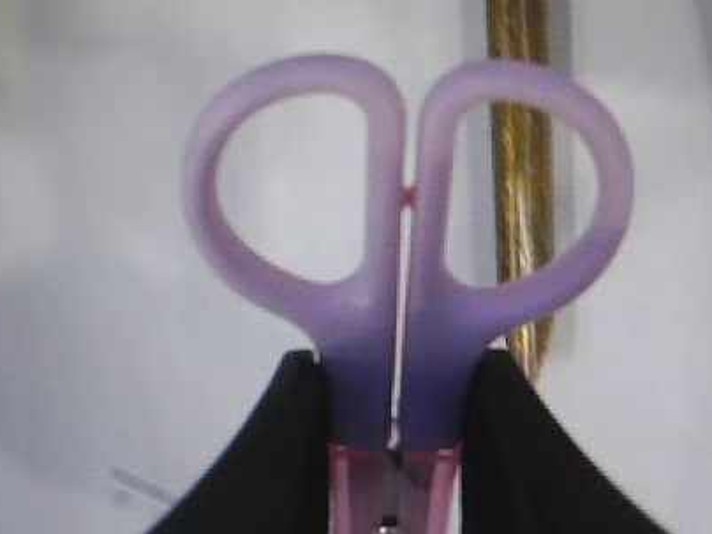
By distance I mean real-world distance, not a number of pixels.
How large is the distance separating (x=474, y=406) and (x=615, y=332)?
0.126 m

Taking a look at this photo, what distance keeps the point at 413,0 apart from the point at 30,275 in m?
0.163

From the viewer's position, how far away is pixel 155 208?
0.265 metres

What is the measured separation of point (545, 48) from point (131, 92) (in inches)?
4.89

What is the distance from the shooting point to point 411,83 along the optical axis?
21.8 cm

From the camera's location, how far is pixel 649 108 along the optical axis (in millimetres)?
197

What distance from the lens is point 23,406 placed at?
12.44 inches

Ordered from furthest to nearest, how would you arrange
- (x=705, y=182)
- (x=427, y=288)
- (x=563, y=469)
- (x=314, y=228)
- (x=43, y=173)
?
(x=43, y=173), (x=314, y=228), (x=705, y=182), (x=427, y=288), (x=563, y=469)

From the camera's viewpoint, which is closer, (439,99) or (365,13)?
(439,99)

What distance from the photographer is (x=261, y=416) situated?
0.100 m

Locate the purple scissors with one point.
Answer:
[404,217]

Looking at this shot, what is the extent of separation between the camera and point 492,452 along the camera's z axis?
0.304 ft

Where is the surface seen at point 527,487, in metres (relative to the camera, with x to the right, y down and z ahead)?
(0.016, 0.021, 0.084)

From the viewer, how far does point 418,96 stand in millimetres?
219

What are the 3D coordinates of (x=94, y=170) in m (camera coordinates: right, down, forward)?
(-0.080, -0.030, 0.269)

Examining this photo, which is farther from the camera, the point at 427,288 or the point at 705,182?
the point at 705,182

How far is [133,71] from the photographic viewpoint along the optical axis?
251mm

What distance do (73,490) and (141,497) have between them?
0.030 metres
